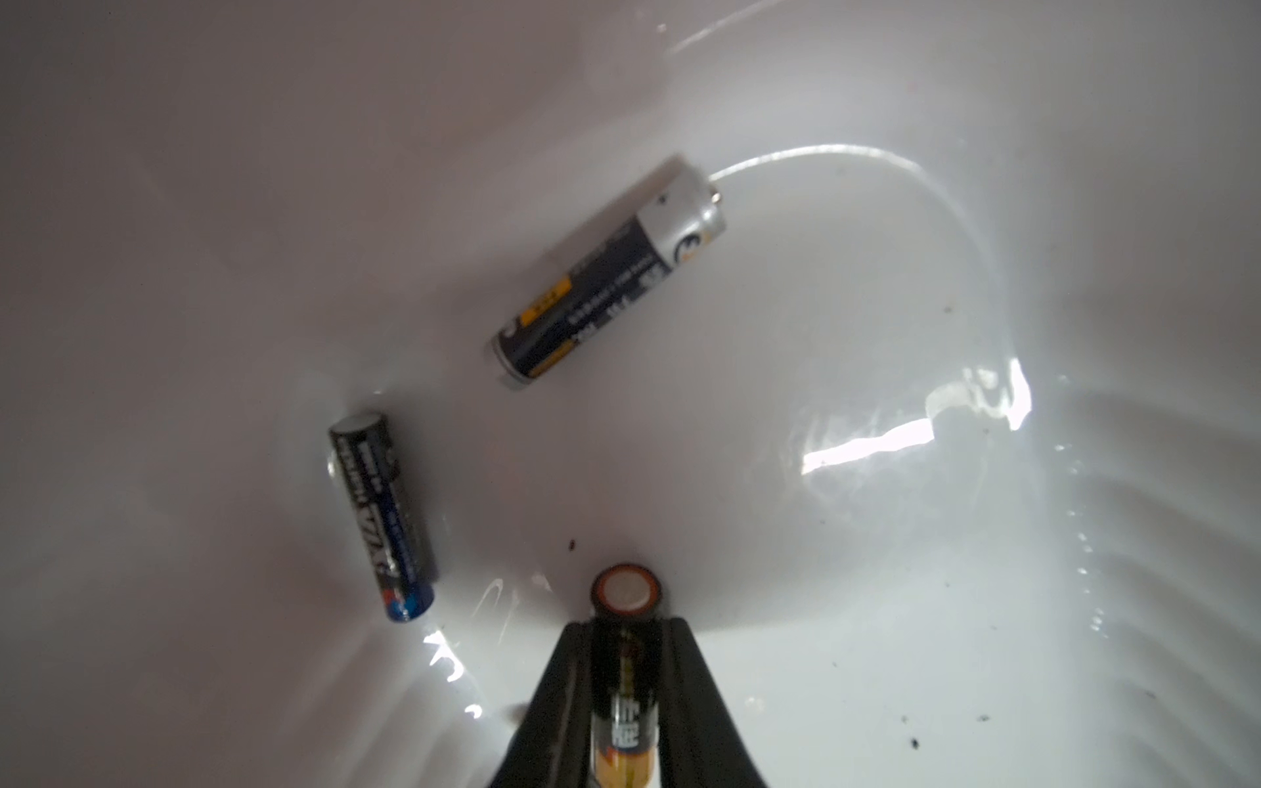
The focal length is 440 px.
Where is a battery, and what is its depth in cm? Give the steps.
Location: (361, 433)
Edges: (354, 415), (414, 617)
Span in pixels = √((414 − 354)² + (617 − 415)²) = 211 px
Physical span ≈ 4.2 cm
Distance = focal length × physical span / span in pixels = 440 × 4.2 / 211 = 8.8 cm
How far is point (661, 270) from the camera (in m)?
0.063
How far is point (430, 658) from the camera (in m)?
0.106
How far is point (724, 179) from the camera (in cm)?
6.4
